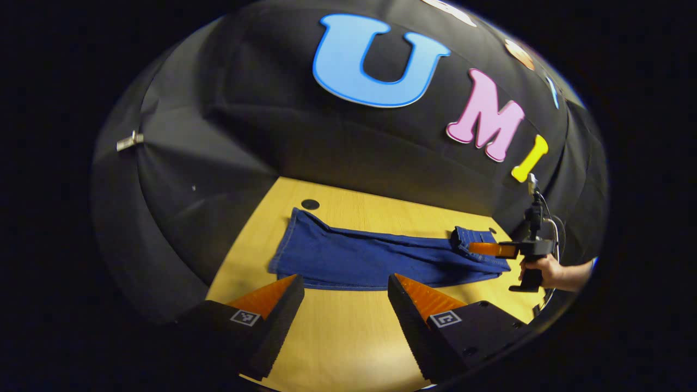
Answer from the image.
Camera distance of the jeans at (375,259) (metres)? A rough figure will do. Answer: roughly 0.38 metres
What's the camera depth reading for pixel (477,134) (metres)? A rough figure will do. Answer: roughly 0.41 metres
Depth of pixel (222,167) from the viewer (metres)? A rough figure will do. Answer: roughly 0.37 metres
Depth of pixel (396,151) from the viewer (metres)? A rough figure will do. Answer: roughly 0.47 metres
Is pixel (290,267) less than 0.19 metres away from where the picture was taken? Return a boolean. Answer: false
Give the depth of pixel (374,307) relative to the camera. Give it in metres. A rough figure will do. Answer: roughly 0.27 metres
Estimate the camera's range to pixel (465,94). Give it in metres. A rough figure will do. Answer: roughly 0.32 metres
Tell me how far into the scene pixel (398,115) sits, measured from the camera. Give it in metres. A rough figure will do. Answer: roughly 0.39 metres
